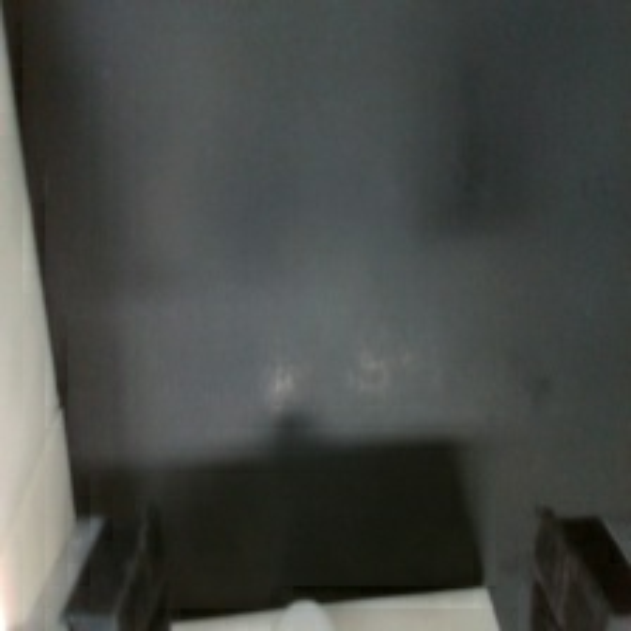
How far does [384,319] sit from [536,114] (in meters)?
0.041

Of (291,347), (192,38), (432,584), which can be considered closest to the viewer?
(192,38)

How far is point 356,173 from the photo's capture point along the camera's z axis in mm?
96

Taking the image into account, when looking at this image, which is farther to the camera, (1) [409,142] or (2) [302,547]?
(2) [302,547]

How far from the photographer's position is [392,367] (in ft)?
0.364

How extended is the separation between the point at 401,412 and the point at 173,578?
68 millimetres

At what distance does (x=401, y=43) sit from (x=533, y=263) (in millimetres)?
45

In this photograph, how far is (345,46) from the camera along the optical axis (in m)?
0.088

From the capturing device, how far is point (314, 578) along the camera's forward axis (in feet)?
0.424

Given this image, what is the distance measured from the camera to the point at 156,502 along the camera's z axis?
11.6 cm

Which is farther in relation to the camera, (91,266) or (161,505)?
(161,505)

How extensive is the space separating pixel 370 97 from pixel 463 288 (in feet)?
0.116

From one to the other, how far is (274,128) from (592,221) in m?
0.075

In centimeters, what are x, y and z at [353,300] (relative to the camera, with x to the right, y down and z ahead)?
(0.8, -0.1, 10.5)

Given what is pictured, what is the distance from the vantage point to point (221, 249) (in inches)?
3.87

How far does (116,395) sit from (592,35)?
11.4 centimetres

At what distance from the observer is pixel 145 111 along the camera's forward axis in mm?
89

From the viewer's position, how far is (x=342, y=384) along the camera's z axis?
111mm

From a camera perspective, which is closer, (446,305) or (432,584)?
(446,305)

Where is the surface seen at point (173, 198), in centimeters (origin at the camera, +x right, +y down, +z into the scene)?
(-3.1, -1.3, 9.4)

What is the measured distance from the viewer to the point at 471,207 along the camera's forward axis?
100 millimetres

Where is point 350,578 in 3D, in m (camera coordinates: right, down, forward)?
(0.009, 0.044, 0.131)

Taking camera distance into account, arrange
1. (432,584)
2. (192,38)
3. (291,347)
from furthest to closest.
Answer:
(432,584) > (291,347) > (192,38)
